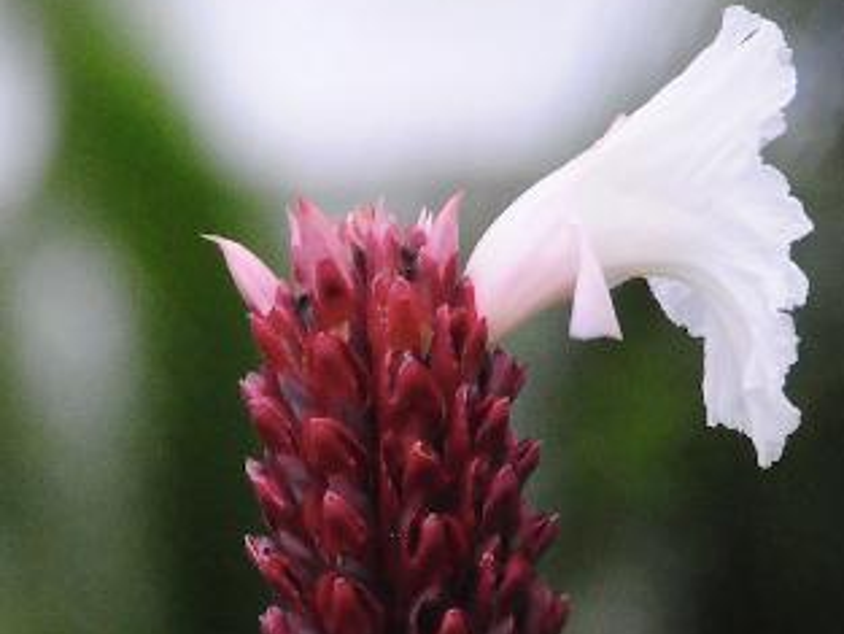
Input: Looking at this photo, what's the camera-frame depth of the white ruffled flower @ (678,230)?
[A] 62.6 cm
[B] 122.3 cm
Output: A
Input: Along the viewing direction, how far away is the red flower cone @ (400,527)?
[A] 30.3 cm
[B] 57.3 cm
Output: B
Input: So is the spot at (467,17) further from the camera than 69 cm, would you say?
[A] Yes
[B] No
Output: A
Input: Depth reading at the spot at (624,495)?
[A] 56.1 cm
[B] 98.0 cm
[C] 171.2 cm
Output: B
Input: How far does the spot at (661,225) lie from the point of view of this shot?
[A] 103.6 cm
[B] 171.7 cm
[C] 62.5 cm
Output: C
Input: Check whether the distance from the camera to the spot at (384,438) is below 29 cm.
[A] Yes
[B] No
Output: B
